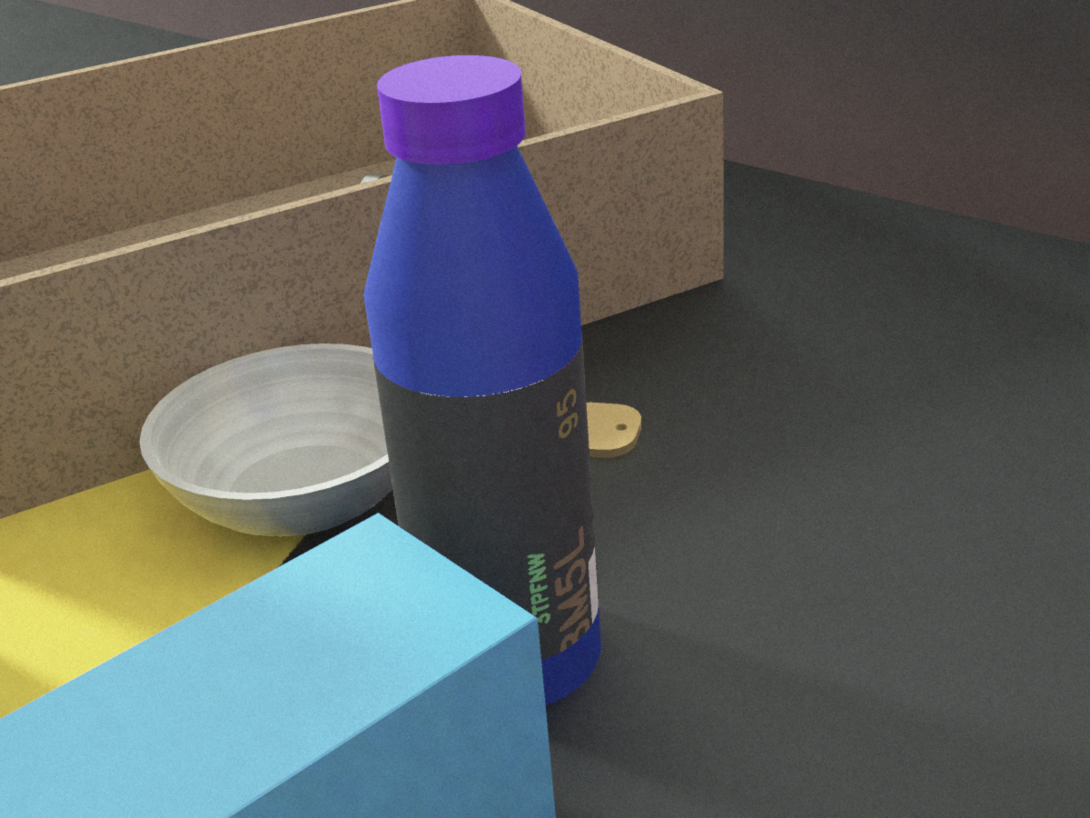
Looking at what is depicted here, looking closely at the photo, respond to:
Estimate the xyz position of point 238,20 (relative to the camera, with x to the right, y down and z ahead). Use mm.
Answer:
(-233, -295, 1064)

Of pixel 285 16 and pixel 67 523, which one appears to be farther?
pixel 285 16

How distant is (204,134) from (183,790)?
0.43 meters

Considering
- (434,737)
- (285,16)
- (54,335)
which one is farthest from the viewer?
(285,16)

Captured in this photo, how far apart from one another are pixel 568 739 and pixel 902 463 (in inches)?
5.99

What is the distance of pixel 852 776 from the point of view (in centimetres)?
32.5

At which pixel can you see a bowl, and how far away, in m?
(274, 440), 0.455 m

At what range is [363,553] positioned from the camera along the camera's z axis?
0.966 feet

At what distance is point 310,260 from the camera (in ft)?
1.49

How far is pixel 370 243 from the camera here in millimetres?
462

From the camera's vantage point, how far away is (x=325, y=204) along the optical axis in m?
0.45

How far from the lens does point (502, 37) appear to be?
2.098 feet

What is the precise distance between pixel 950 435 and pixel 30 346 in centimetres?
28.5

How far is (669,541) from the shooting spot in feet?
1.33

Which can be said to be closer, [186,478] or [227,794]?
[227,794]

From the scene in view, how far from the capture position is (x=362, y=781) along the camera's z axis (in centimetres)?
25.5

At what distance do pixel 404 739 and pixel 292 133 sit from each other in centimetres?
43.6

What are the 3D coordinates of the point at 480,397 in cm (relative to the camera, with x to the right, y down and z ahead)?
(-1.4, -0.2, 30.3)
